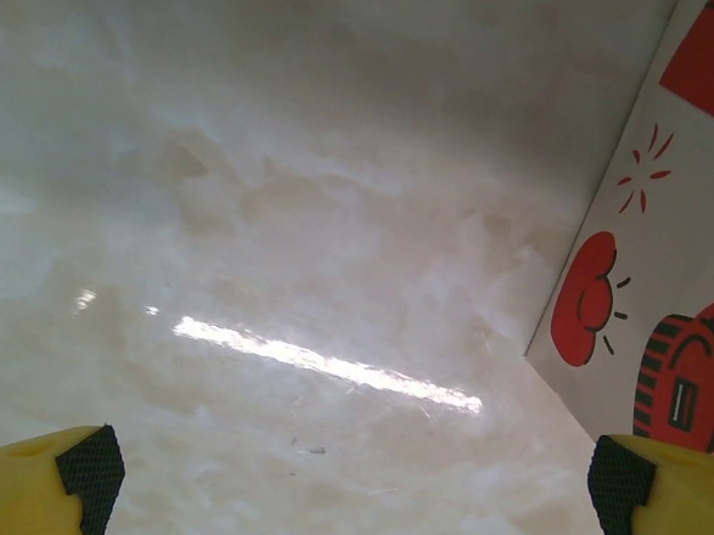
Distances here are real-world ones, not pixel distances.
pixel 125,241 / pixel 648,429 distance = 149 millimeters
camera depth of pixel 271,469 = 174 millimeters
pixel 703,50 camera depth = 121 millimeters
d(pixel 426,326, pixel 432,438) = 47 millimeters
pixel 125,241 range from camera = 141 millimeters
pixel 708,467 depth (from camera) = 75 millimeters
distance from pixel 703,50 to pixel 708,467 = 103 millimeters
nearest pick (pixel 432,438, pixel 648,429) = Pixel 648,429
